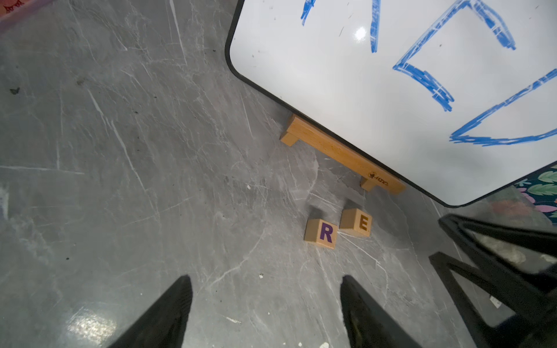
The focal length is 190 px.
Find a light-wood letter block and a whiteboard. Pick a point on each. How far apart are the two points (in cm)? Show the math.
Light-wood letter block: pixel (320, 230), depth ≈ 24.7 cm
Whiteboard: pixel (426, 79), depth ≈ 20.4 cm
Offset in the image plane ≈ 18.9 cm
Depth offset = 24.7 - 20.4 = 4.3 cm
Total distance = √(offset in the image plane² + depth offset²) = √(18.9² + 4.3²) = 19.4 cm
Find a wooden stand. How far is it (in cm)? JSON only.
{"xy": [302, 131], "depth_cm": 24.1}
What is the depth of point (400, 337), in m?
0.060
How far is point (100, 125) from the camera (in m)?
0.213
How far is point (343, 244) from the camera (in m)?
0.291
